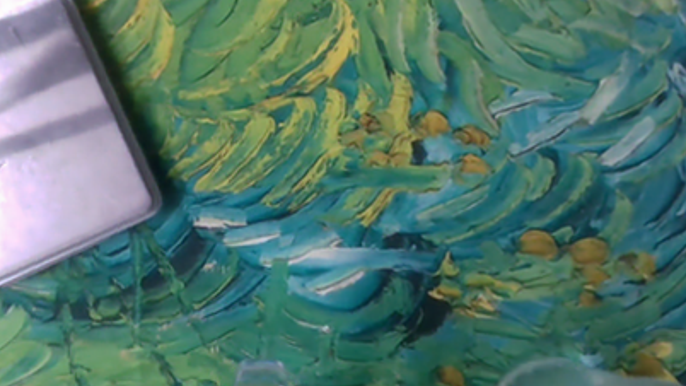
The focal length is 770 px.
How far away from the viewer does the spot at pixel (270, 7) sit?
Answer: About 0.326 m
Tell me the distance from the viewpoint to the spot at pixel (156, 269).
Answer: About 0.323 m
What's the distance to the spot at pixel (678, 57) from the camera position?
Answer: About 0.337 m
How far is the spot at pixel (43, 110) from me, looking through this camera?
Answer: About 0.306 m
